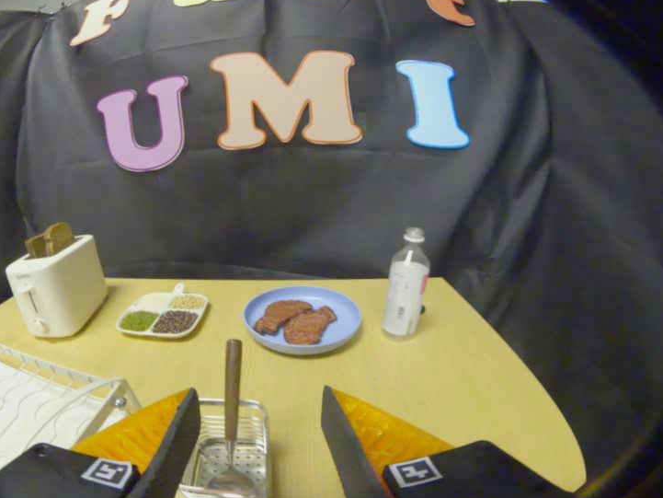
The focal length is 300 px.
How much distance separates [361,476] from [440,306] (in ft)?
1.806

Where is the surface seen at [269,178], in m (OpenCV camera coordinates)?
(-0.145, -0.203, 0.716)

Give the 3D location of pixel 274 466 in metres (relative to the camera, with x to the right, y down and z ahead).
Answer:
(-0.045, 0.258, 0.232)

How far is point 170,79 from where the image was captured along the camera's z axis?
593mm

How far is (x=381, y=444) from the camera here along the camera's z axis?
3.36 inches

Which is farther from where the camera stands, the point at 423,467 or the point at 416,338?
the point at 416,338

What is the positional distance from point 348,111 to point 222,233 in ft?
1.597

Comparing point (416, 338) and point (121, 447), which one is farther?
point (416, 338)

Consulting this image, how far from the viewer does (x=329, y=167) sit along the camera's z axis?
2.363 ft

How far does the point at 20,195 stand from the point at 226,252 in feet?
2.729

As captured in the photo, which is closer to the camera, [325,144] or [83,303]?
[83,303]

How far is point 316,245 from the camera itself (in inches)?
30.85

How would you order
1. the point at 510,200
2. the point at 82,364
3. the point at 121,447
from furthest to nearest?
the point at 510,200
the point at 82,364
the point at 121,447

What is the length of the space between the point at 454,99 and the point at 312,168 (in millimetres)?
466

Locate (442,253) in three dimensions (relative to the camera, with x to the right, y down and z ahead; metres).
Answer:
(0.315, 0.008, 0.811)

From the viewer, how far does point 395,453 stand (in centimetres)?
7.8

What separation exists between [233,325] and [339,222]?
0.408 metres

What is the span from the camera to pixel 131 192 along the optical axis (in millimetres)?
683

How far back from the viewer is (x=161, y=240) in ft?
2.420

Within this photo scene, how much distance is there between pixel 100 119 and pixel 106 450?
934 mm

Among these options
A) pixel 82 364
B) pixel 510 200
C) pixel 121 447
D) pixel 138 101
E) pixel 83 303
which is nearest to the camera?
pixel 121 447

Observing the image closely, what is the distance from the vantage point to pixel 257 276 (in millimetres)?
799

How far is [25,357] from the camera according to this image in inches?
8.49
